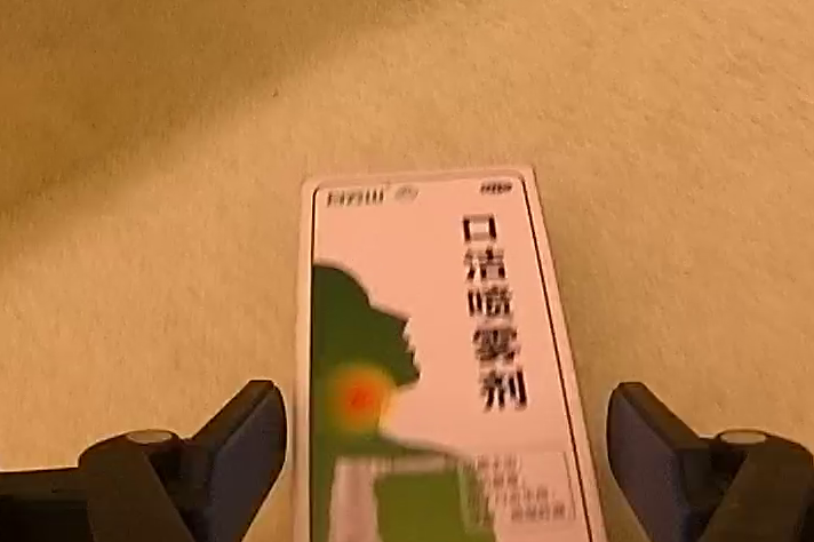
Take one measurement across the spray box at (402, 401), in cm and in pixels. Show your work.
Real span ~ 4.6 cm
Edges: (299, 405), (576, 397)
Span in the image = sqrt((576 - 299)**2 + (405 - 397)**2) = 277 px
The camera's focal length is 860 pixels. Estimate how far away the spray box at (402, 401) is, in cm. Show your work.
Distance from the camera = focal length * real span / span in the image = 860 * 4.6 / 277 = 14.3 cm
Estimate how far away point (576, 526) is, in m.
0.12
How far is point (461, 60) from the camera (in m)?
0.27
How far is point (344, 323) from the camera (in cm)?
15.1
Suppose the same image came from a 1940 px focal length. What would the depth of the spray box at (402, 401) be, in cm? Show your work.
Distance from the camera = focal length * real span / span in the image = 1940 * 4.6 / 277 = 32.2 cm
